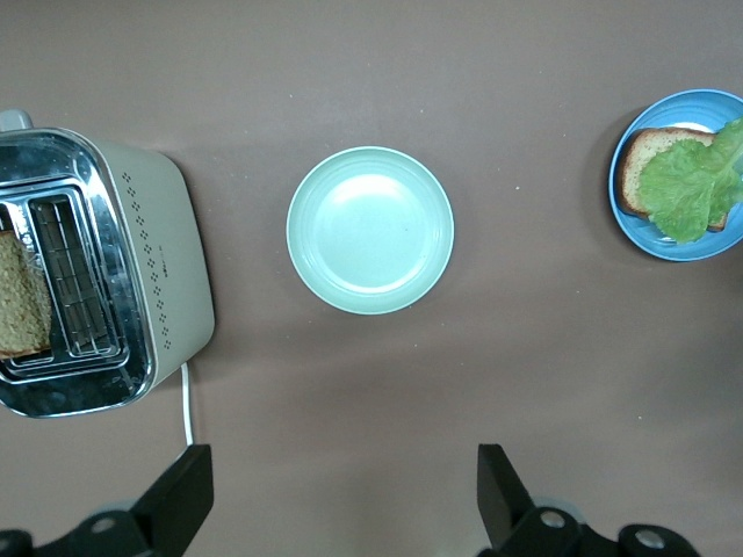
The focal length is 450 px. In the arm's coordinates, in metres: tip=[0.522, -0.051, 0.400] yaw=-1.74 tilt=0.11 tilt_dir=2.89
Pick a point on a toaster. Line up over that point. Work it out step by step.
Toaster: at (99, 211)
Going straight down, the gripper lands at: (369, 270)
Offset right in the picture ≈ -0.221 m
Offset up in the picture ≈ 0.083 m
Picture right, in the arm's axes = (cos(yaw), sin(yaw)) = (cos(-1.74), sin(-1.74)) = (-0.168, -0.986)
Picture up, in the arm's axes = (-sin(yaw), cos(yaw)) = (0.986, -0.168)
Move = offset right × picture right + offset up × picture up = -0.221 × (-0.168, -0.986) + 0.083 × (0.986, -0.168) = (0.119, 0.204) m
Goal = tip + move = (0.522, -0.051) + (0.119, 0.204) = (0.641, 0.153) m
Distance to move = √(0.119² + 0.204²) = 0.236 m
Already lined up (within 0.02 m)? 0.236 ≥ 0.02, so no
